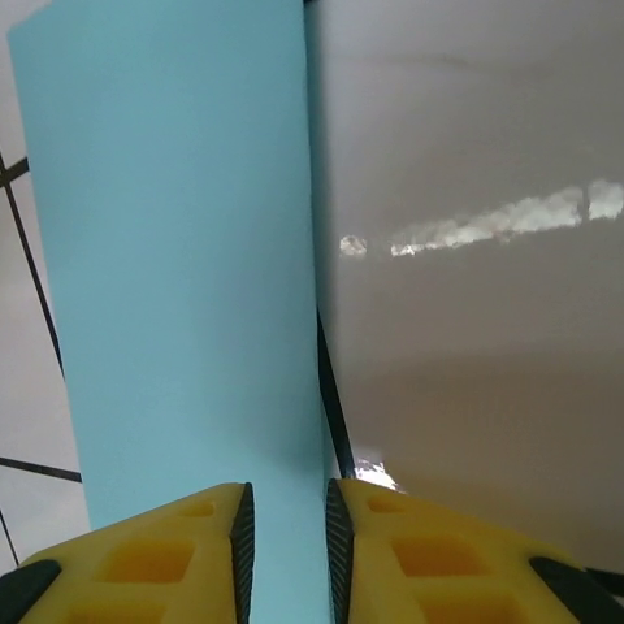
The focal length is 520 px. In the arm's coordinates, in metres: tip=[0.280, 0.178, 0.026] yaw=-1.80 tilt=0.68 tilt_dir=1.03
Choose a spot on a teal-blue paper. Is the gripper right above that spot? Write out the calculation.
Teal-blue paper: at (164, 107)
Going straight down, the gripper lands at: (338, 468)
Error right in the picture ≈ -0.042 m
Error up in the picture ≈ 0.072 m
Picture right, in the arm's axes = (cos(yaw), sin(yaw)) = (cos(-1.80), sin(-1.80)) = (-0.227, -0.974)
Picture up, in the arm's axes = (-sin(yaw), cos(yaw)) = (0.974, -0.227)
Move = error right * picture right + error up * picture up = -0.042 * (-0.227, -0.974) + 0.072 * (0.974, -0.227) = (0.080, 0.025) m
New position = tip + move = (0.280, 0.178) + (0.080, 0.025) = (0.360, 0.203) m
Distance to move = sqrt(0.080^2 + 0.025^2) = 0.084 m
Lined up (within 0.02 m)? 0.084 >= 0.02, so no
